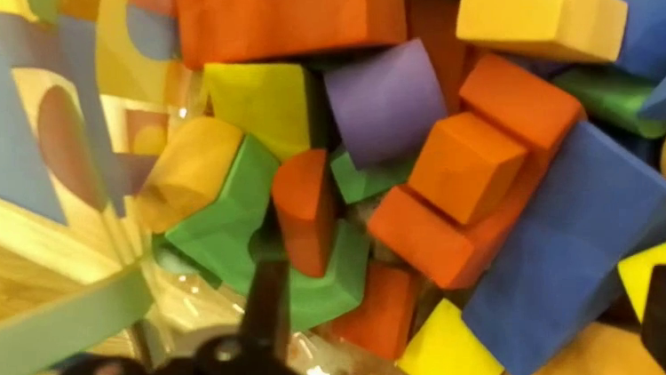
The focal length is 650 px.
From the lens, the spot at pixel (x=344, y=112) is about 22.2 centimetres away.
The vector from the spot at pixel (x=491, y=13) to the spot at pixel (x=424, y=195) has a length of 6.4 centimetres.
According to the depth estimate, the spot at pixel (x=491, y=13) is 20.2 centimetres from the camera.
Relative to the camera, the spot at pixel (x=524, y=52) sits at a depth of 21.1 centimetres.
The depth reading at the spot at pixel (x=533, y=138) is 20.8 centimetres.
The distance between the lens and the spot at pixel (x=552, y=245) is 22.5 centimetres.
